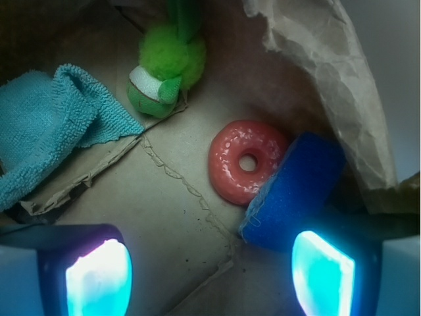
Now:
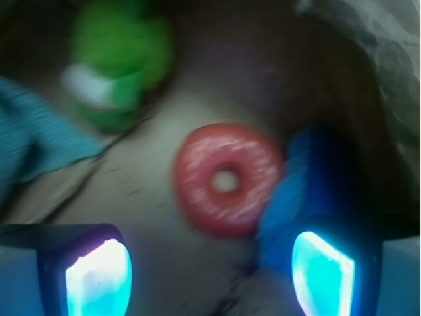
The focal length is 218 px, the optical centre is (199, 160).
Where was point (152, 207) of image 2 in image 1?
[174, 179]
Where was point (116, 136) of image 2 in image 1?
[154, 122]
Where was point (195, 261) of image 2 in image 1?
[202, 225]
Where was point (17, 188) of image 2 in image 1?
[74, 151]
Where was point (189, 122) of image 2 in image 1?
[210, 118]
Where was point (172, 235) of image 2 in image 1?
[186, 202]
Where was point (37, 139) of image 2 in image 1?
[98, 116]
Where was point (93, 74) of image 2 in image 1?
[150, 75]
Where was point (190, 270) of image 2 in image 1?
[197, 231]
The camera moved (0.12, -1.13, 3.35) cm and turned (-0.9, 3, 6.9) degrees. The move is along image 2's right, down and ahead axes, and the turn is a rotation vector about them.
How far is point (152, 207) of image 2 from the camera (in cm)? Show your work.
Match in image 1: (174, 179)
Lens distortion: small
Without the rotation = (174, 179) rotated by (0.9, -3, -6.9) degrees = (165, 179)
Disparity in y = 179 - 207 = -28 px
Pixels from centre = 179 - 160 = 19 px
Depth = (focal length * move down - pixels from centre * move ahead) / disparity = (218 * (-1.13) - 19 * 3.35) / (-28) = (-246.34 - 63.65) / (-28) = -309.99 / (-28) = 11.1 cm
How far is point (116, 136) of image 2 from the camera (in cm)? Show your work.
Match in image 1: (154, 122)
Lens distortion: small
Without the rotation = (154, 122) rotated by (0.9, -3, -6.9) degrees = (137, 124)
Disparity in x = 137 - 116 = 21 px
Pixels from centre = 137 - 199 = -62 px
Depth = (focal length * move right - pixels from centre * move ahead) / disparity = (218 * 0.12 - (-62) * 3.35) / 21 = (26.16 - (-207.7)) / 21 = 233.86 / 21 = 11.1 cm
